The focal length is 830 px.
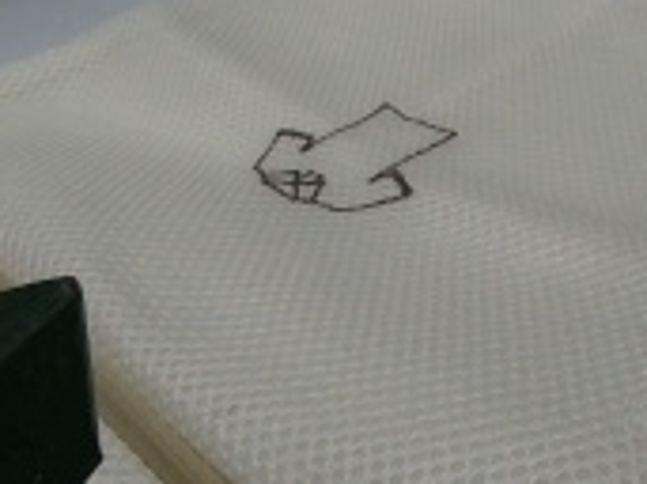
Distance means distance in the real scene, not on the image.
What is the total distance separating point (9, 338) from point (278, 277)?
15.0 centimetres

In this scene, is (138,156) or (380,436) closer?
(380,436)

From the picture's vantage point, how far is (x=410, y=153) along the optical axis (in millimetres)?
274

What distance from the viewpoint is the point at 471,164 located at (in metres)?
0.27

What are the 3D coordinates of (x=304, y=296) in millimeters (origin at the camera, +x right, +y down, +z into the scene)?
(-5, 15, 224)

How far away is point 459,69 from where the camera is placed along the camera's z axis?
0.32 meters

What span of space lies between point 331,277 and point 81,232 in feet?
0.26

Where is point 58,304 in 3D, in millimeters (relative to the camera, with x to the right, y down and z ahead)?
(-28, 7, 90)

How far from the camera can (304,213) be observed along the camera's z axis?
0.832ft

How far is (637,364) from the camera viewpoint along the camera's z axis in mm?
193

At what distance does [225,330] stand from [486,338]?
67 millimetres

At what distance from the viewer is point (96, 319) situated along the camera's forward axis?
221 mm

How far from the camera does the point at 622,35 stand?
324mm

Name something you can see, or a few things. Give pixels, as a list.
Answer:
- mesh bag (448,300)

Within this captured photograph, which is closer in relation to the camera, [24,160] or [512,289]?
[512,289]

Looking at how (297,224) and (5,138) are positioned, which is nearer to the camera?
(297,224)

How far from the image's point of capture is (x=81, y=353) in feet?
0.31

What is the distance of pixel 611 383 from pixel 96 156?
18.6 cm
